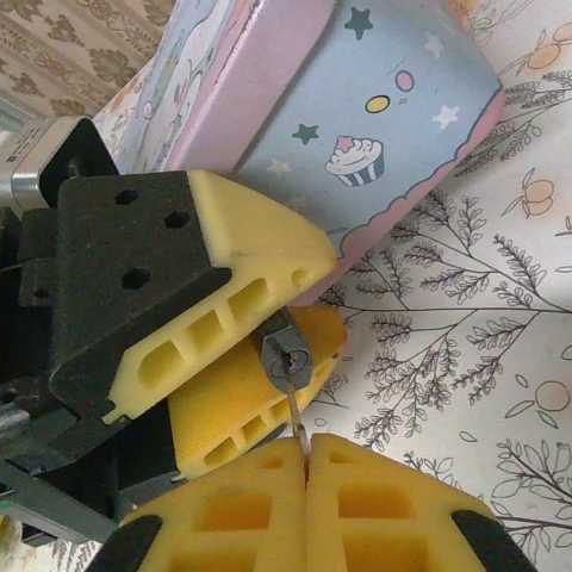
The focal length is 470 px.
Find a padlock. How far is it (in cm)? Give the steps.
Location: (285, 348)
Edges: (263, 363), (306, 341)
Size in the image = √((306 − 263)² + (363 − 341)²) = 48 px
Actual size ≈ 1.3 cm
Depth = focal length × actual size ÷ size in the image = 470 × 1.3 ÷ 48 = 12.7 cm
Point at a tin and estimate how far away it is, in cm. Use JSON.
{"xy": [391, 119], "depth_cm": 12.4}
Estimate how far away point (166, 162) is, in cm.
13.3
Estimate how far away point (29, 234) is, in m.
0.12
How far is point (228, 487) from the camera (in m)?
0.07
